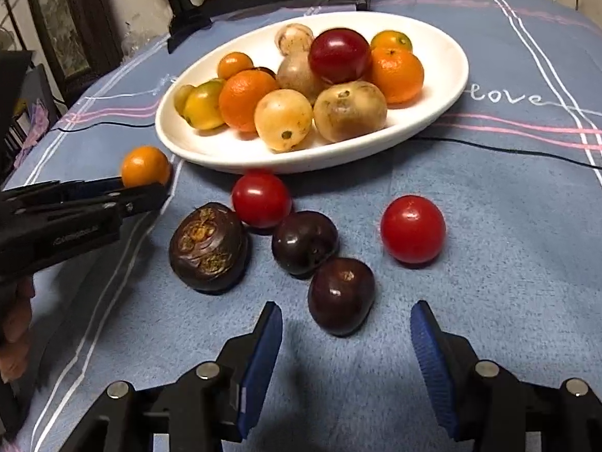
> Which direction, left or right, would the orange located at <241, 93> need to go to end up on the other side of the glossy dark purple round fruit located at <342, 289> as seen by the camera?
right
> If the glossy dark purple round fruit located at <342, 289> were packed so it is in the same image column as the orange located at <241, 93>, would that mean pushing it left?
yes
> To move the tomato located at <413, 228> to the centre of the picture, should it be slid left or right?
left
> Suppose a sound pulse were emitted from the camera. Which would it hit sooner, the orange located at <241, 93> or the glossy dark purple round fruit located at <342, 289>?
the glossy dark purple round fruit
